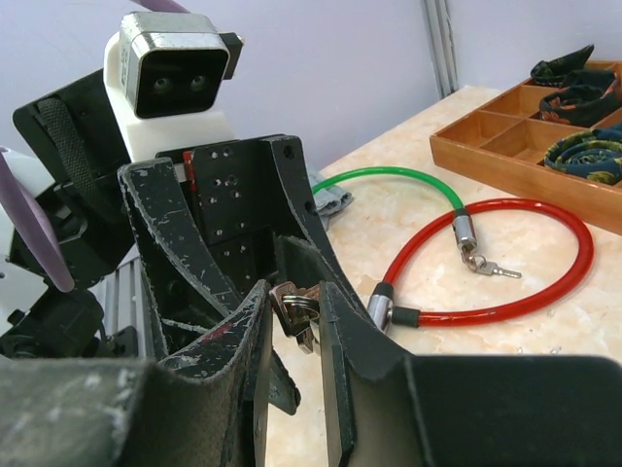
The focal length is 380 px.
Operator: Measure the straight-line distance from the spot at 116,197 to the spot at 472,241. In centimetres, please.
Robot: Approximately 33.3 centimetres.
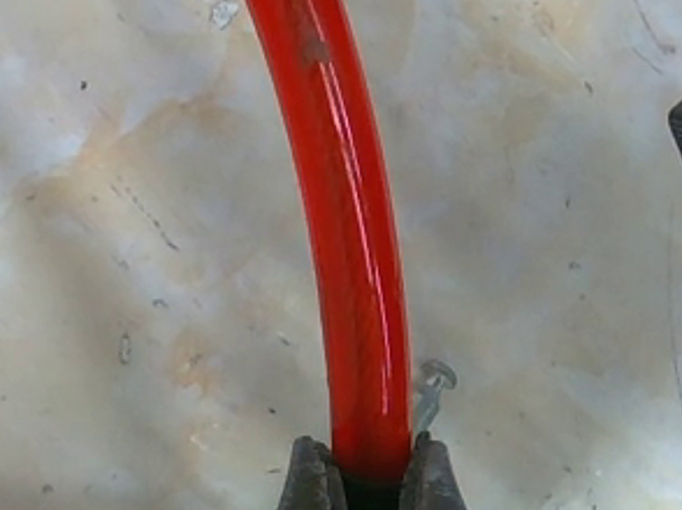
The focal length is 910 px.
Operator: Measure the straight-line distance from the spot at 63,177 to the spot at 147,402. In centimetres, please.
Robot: Approximately 5.5 centimetres.
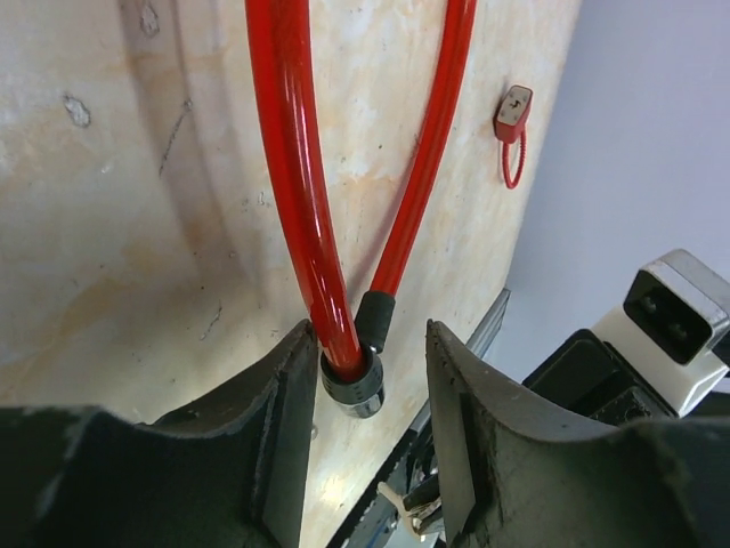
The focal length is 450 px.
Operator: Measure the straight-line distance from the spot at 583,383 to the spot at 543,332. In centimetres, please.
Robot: Approximately 56.8 centimetres.
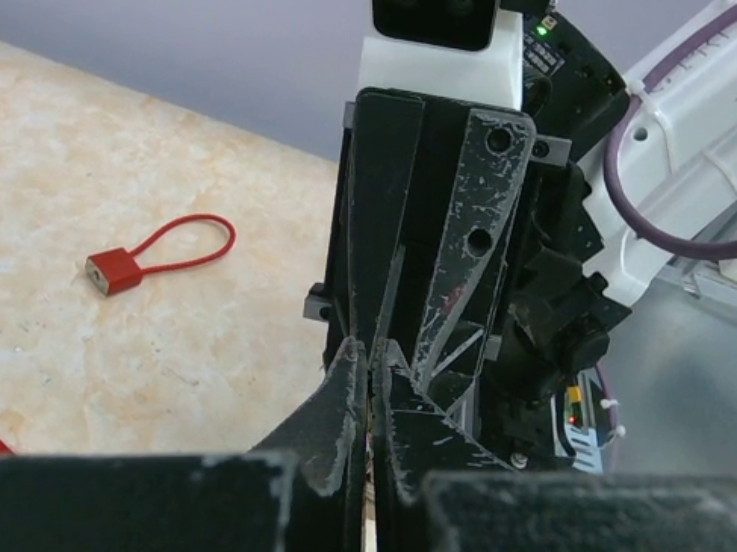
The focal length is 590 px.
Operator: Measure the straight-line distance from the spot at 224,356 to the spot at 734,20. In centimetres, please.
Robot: Approximately 39.9 centimetres.
